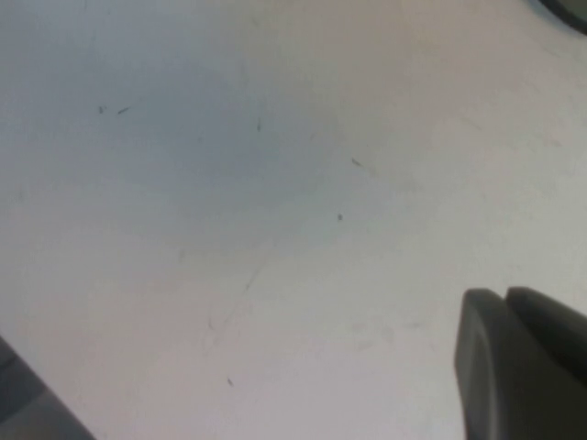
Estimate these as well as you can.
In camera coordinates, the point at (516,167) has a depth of 9.4 inches.
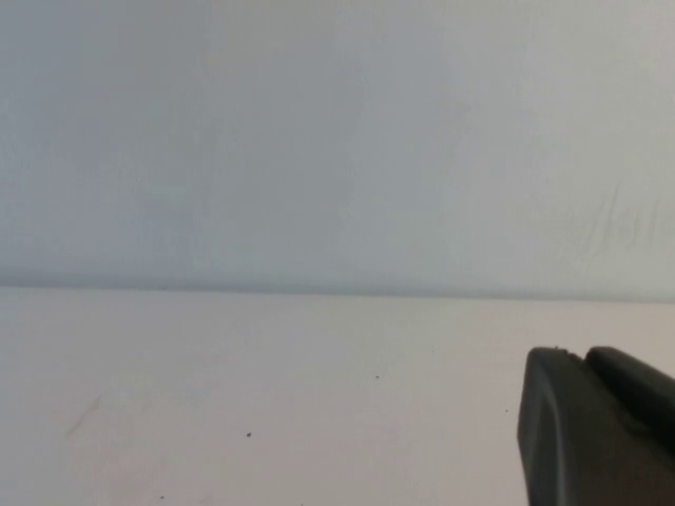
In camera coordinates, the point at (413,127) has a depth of 27.1 inches.
